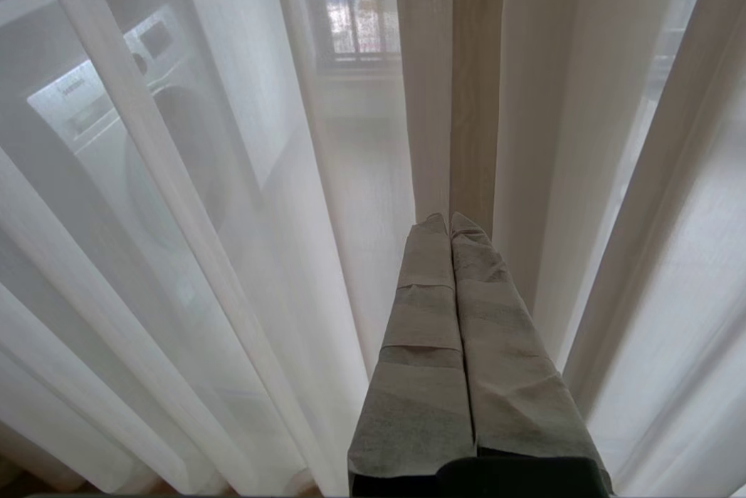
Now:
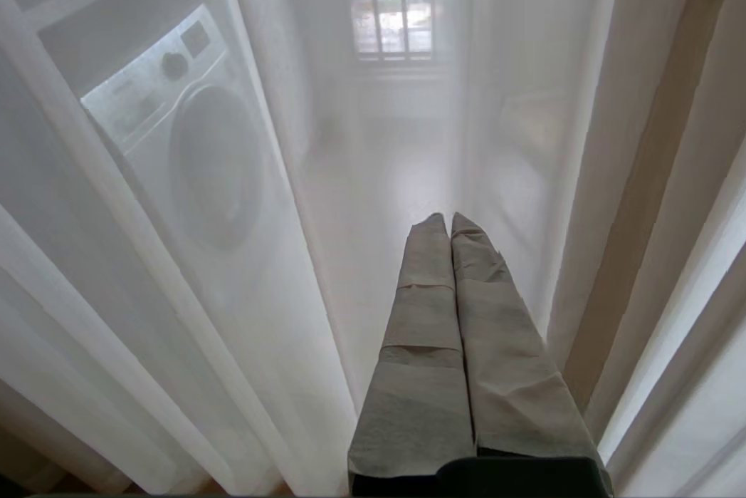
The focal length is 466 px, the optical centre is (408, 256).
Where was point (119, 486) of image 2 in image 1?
[72, 483]
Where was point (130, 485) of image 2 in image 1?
[84, 482]
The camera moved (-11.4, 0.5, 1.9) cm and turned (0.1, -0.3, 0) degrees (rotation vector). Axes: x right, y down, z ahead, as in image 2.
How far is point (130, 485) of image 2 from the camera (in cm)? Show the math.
In image 1: (84, 482)
Lens distortion: small
Corrected for the turn = (84, 482) rotated by (-0.1, 0.3, 0) degrees = (87, 482)
Disparity in x = 87 − 130 = -43 px
Pixels from centre = 87 − 408 = -321 px
Depth = (focal length × move right − pixels from centre × move ahead) / disparity = (466 × (-11.4) − (-321) × 1.9) / (-43) = (-5312.4 − (-609.9)) / (-43) = -4702.5 / (-43) = 109.4 cm
